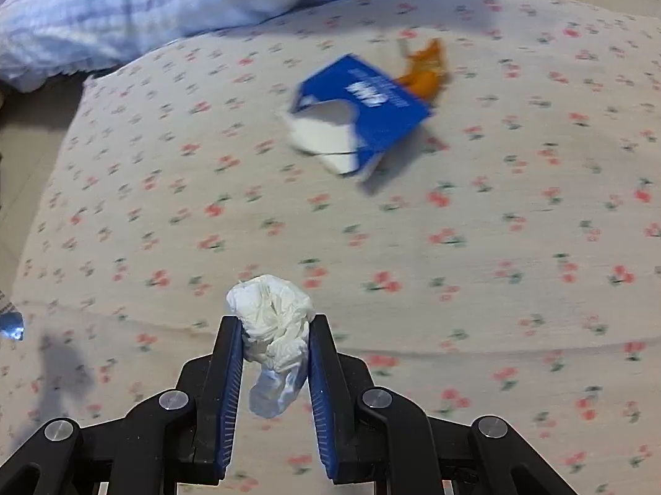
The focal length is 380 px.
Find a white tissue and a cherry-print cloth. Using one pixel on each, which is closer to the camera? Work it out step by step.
White tissue: pixel (273, 310), depth ≈ 12.0 cm
Cherry-print cloth: pixel (556, 263), depth ≈ 17.2 cm
Compare the depths: 12.0 < 17.2
Answer: white tissue
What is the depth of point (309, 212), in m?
0.238
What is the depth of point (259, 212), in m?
0.250
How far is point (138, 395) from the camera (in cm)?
22.1
